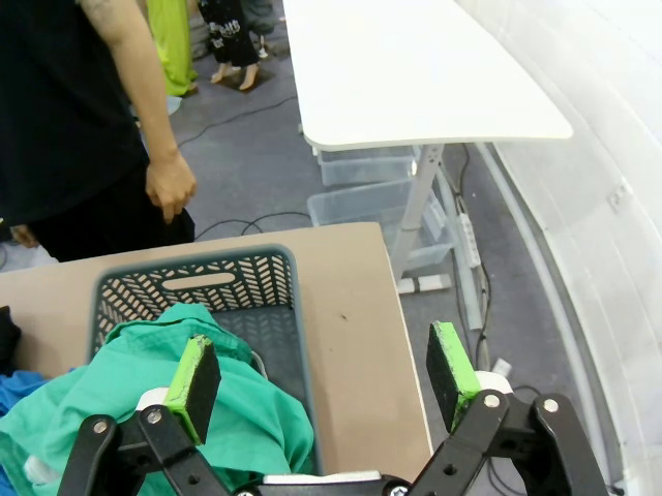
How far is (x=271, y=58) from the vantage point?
238.9cm

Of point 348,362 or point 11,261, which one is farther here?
point 11,261

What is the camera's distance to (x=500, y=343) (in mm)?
1375

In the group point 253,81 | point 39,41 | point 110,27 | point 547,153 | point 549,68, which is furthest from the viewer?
point 253,81

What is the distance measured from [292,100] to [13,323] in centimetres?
200.2

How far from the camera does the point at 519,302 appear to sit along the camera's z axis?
1.460 metres

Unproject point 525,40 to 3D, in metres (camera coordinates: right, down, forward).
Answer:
(0.882, -0.984, 1.342)

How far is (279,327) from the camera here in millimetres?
457

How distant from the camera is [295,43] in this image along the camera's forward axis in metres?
0.835

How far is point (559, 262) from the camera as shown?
1.450m

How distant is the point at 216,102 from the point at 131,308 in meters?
2.035

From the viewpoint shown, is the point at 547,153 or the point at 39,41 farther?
the point at 547,153

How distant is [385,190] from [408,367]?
125.4 cm

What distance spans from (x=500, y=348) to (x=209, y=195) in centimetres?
146.6

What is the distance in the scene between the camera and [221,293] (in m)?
0.429

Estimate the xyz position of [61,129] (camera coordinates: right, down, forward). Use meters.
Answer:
(-0.448, -0.213, 0.486)

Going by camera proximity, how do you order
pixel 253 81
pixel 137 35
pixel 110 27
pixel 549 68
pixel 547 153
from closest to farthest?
pixel 110 27, pixel 137 35, pixel 549 68, pixel 547 153, pixel 253 81

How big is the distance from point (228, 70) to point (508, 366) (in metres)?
2.300

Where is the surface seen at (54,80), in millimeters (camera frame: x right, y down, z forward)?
(-432, -278, 424)

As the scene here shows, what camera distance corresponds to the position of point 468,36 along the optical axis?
2.904 feet

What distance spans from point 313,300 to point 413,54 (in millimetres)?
680

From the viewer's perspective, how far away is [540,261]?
1530 millimetres
